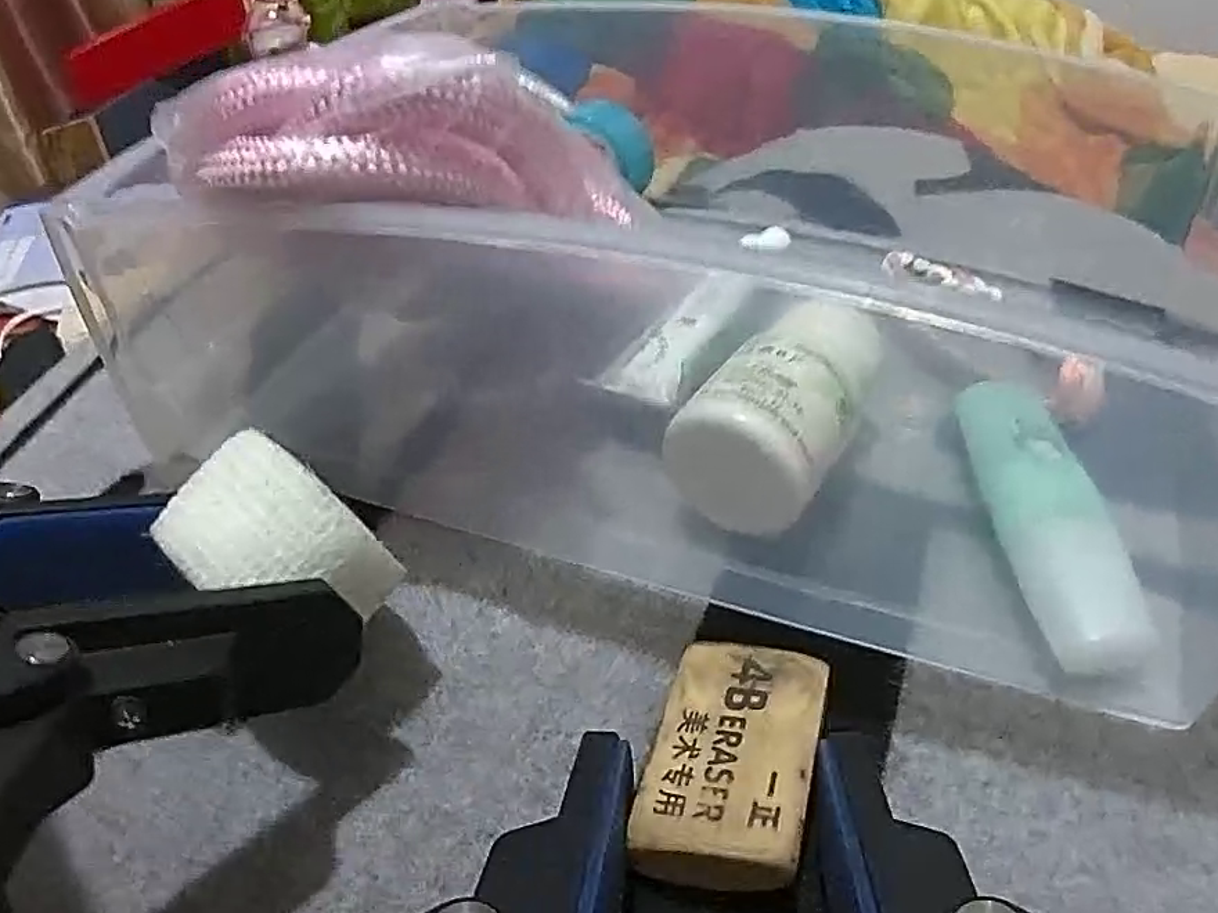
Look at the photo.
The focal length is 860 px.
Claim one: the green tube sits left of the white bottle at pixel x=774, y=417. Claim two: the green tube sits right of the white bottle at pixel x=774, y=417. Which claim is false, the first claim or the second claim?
the first claim
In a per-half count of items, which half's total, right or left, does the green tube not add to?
left
